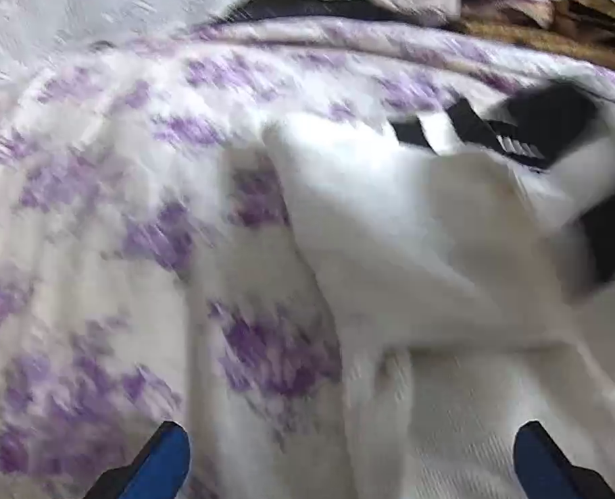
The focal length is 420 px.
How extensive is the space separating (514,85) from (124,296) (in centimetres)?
33.9

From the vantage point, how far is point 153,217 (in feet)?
0.633

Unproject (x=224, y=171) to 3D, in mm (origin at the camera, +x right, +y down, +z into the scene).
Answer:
(-48, -45, 233)

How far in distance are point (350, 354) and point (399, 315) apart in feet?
0.076

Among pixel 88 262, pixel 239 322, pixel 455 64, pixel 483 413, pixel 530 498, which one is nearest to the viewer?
pixel 530 498

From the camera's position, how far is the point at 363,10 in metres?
0.500

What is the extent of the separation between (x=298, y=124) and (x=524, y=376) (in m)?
0.174

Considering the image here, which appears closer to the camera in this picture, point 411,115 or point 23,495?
point 23,495

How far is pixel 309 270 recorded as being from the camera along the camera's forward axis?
7.08 inches

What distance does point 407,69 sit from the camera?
0.336 metres

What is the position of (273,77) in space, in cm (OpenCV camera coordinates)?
(-3.1, -14.7, 32.9)

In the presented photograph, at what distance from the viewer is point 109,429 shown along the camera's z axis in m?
0.116

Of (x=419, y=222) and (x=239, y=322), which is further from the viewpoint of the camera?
(x=419, y=222)

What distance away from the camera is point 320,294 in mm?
169

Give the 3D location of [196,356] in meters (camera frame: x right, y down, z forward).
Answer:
(-0.040, 0.037, 0.138)

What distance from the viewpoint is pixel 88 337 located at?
14.4cm

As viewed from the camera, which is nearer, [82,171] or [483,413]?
[483,413]

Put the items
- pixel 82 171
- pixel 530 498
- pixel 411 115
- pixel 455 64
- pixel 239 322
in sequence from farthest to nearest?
pixel 455 64 → pixel 411 115 → pixel 82 171 → pixel 239 322 → pixel 530 498

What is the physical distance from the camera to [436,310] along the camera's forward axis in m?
0.147

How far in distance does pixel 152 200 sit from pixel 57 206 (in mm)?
72

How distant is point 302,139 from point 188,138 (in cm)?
8.3

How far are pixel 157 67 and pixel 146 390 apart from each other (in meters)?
0.310

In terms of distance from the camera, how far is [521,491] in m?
0.100
